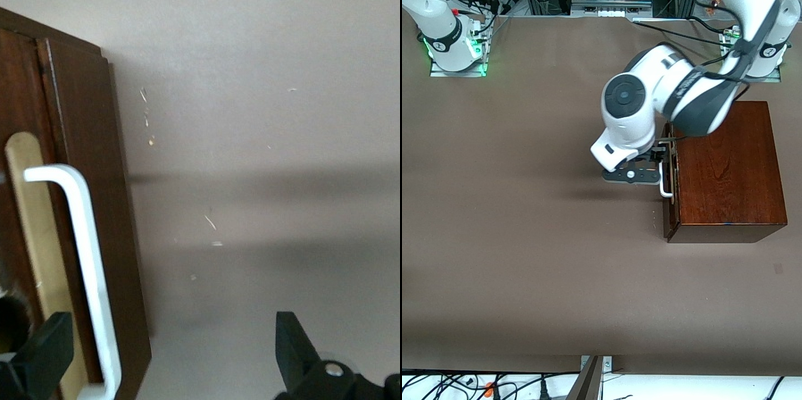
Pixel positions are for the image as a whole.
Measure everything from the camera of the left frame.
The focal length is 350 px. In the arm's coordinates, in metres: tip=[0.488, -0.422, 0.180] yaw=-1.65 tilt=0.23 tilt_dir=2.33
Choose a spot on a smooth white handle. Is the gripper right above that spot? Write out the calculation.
Smooth white handle: pixel (87, 266)
Where the gripper would land: (216, 201)
Gap right in the picture ≈ -0.063 m
Gap up in the picture ≈ 0.004 m
Picture right, in the arm's axes = (cos(yaw), sin(yaw)) = (cos(-1.65), sin(-1.65)) = (-0.079, -0.997)
Picture up, in the arm's axes = (-sin(yaw), cos(yaw)) = (0.997, -0.079)
Move = gap right × picture right + gap up × picture up = -0.063 × (-0.079, -0.997) + 0.004 × (0.997, -0.079) = (0.009, 0.062) m
Goal = tip + move = (0.488, -0.422) + (0.009, 0.062) = (0.497, -0.360) m
Distance to move = √(0.009² + 0.062²) = 0.063 m
Lined up (within 0.02 m)? 0.063 ≥ 0.02, so no
